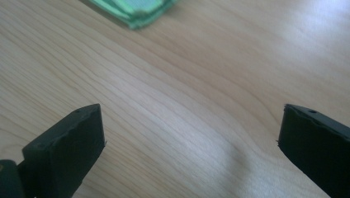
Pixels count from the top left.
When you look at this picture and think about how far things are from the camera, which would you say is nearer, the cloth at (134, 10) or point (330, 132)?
point (330, 132)
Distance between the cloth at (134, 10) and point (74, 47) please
0.06 metres
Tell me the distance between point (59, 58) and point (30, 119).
0.05 metres
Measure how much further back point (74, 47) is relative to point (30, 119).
0.03 metres
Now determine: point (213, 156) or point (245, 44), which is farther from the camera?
point (245, 44)
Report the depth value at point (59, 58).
0.15 metres
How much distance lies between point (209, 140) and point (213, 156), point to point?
0.01 metres
